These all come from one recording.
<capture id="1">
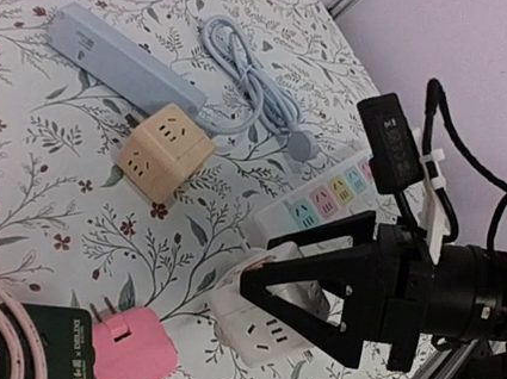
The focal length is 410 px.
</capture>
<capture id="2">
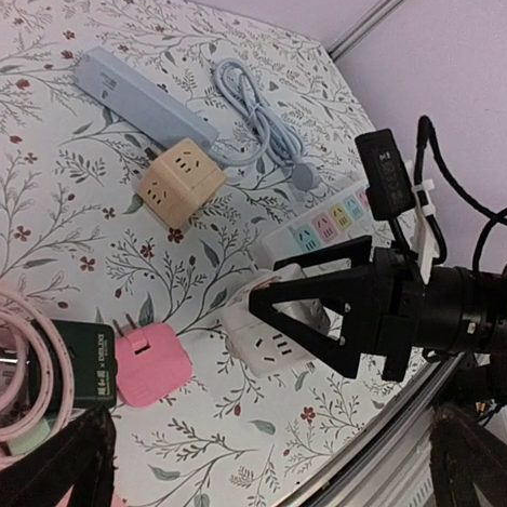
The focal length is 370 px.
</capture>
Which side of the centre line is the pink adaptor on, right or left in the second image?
left

